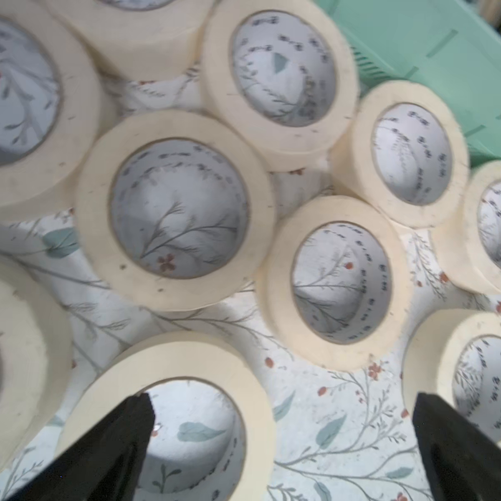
(1) The art tape roll at (492, 362) within 66 centimetres of the fingers' ends? Answer in JSON.
Solution: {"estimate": true}
